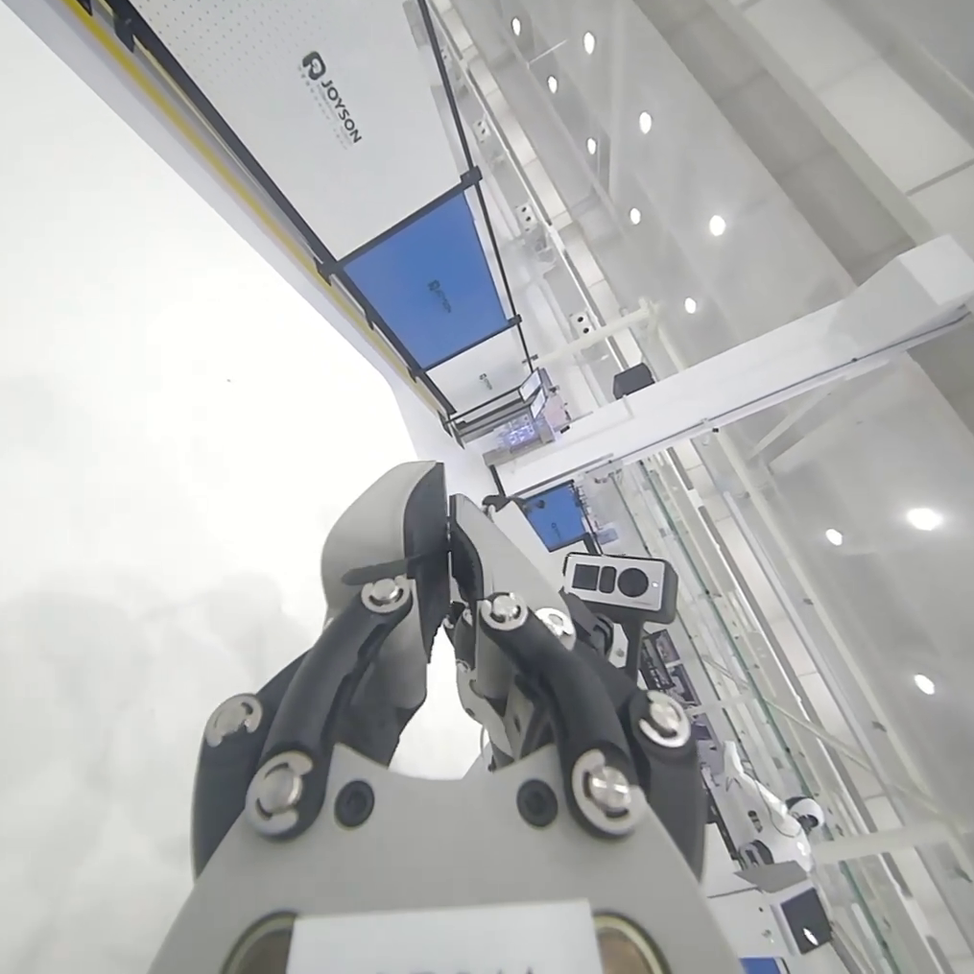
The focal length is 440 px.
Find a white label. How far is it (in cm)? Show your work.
Pixel: (510, 937)
Edge pixels: (293, 937), (595, 937)
Size in the image = 595 - 293 = 302 px
True size ~ 3.4 cm
Distance from the camera = focal length * true size / size in the image = 440 * 3.4 / 302 = 5.0 cm
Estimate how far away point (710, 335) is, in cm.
381.3
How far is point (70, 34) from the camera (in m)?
1.245
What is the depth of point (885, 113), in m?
2.011
